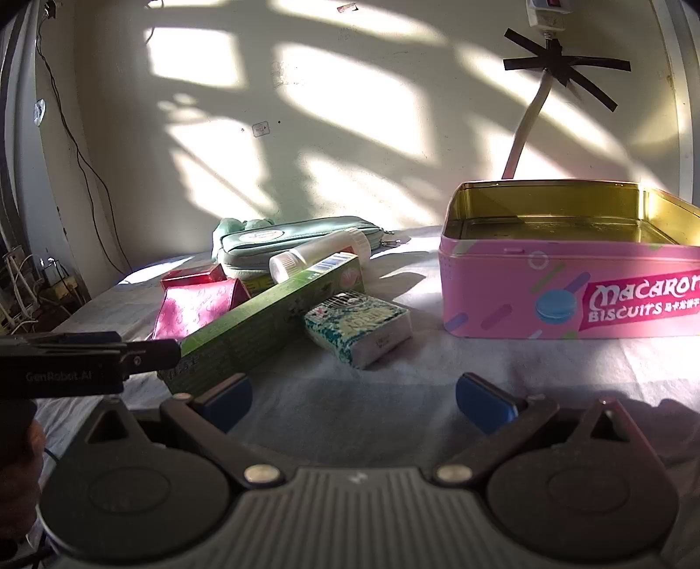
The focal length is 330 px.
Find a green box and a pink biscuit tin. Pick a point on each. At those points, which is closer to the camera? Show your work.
Green box: at (251, 332), depth ≈ 23.6 cm
Pink biscuit tin: at (545, 259), depth ≈ 17.7 cm
Depths: 17.7 < 23.6
Closer: pink biscuit tin
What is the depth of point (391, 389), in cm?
19.5
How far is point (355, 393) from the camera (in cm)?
20.0
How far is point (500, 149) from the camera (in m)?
0.426
